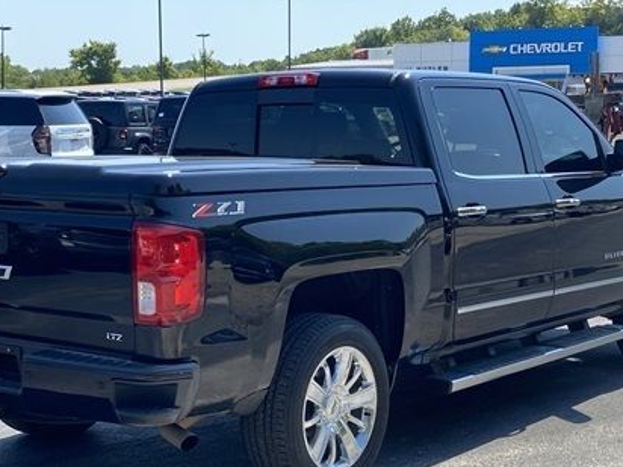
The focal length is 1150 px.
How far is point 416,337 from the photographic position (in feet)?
18.4

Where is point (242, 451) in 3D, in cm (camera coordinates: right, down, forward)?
(-36, 115, 600)

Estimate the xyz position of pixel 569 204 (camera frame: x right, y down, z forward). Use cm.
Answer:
(150, -17, 674)

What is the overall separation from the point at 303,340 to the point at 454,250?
118 cm

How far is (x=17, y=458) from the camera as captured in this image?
19.2ft

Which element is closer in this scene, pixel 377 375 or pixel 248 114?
pixel 377 375

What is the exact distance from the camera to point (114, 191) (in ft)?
14.4

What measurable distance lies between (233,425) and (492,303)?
1608 mm

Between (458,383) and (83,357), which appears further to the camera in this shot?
(458,383)

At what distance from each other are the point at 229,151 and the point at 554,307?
2.09 m

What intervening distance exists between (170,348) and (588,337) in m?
3.48

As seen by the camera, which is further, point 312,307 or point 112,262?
point 312,307

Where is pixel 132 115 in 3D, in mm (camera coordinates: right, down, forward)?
(-4383, -2885, 27965)

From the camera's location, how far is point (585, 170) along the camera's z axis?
281 inches

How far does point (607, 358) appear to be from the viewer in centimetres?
821

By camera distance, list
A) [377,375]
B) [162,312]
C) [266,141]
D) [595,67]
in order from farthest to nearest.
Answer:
[595,67] > [266,141] > [377,375] > [162,312]

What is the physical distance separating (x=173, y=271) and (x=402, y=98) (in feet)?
6.70

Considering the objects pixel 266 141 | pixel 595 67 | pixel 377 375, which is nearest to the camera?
pixel 377 375

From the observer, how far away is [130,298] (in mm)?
4353

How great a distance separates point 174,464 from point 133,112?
75.3 feet

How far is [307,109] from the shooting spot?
20.8ft

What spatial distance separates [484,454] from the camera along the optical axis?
19.3 feet

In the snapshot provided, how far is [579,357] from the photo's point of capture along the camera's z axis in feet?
27.3
